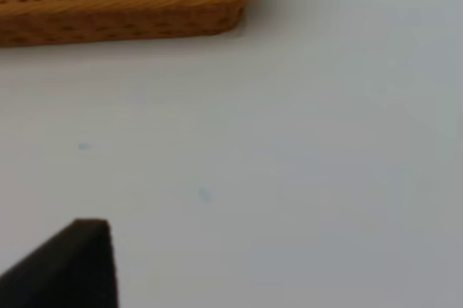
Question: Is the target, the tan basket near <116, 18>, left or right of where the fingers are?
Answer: Left.

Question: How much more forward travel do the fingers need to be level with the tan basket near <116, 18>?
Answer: 39.6 cm.

